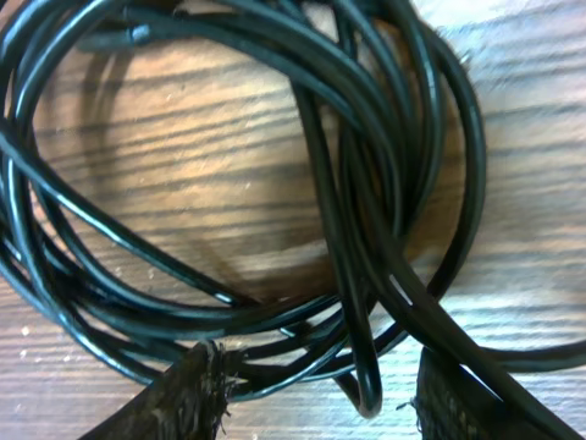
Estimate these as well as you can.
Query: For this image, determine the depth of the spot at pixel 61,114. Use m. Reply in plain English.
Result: The estimated depth of the spot at pixel 61,114 from the camera is 0.14 m.
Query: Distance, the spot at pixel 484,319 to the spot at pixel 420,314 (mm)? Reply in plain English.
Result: The spot at pixel 484,319 and the spot at pixel 420,314 are 36 mm apart.
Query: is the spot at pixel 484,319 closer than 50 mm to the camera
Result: No.
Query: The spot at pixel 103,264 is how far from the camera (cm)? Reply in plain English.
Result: Looking through the camera, the spot at pixel 103,264 is about 15 cm away.
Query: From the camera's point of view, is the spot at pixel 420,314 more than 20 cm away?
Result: No.
